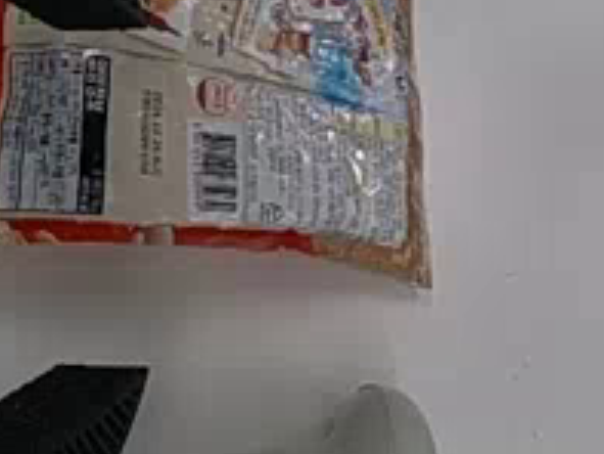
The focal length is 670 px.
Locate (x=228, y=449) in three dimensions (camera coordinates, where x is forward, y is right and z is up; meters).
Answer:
(0.269, -0.028, -0.086)

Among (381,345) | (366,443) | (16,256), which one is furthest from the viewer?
(381,345)

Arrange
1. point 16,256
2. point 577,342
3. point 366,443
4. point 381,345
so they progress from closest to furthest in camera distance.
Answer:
1. point 366,443
2. point 16,256
3. point 381,345
4. point 577,342

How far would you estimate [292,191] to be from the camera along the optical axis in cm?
27.4

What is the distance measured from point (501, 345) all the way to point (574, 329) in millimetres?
65

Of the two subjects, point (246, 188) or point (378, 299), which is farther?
point (378, 299)

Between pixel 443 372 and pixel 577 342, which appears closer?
pixel 443 372

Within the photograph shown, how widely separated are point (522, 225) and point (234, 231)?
0.208 metres

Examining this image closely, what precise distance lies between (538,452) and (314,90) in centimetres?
21.9

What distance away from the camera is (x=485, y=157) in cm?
40.6

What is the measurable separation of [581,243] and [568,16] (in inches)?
8.50

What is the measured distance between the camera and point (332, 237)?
29.0cm

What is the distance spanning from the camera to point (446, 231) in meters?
0.366

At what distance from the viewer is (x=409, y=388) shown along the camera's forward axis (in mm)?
317

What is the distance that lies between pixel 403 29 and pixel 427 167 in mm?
79

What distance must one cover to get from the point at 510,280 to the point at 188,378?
0.198m

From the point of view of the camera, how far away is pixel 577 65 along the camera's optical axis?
50.1 centimetres

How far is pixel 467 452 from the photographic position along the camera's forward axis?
0.320 m

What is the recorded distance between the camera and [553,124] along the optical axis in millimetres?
455

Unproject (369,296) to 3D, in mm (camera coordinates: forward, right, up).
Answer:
(325, 34, -33)

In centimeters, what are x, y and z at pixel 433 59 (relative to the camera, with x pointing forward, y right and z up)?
(41.7, 8.5, 10.8)

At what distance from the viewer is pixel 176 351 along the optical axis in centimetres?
27.3
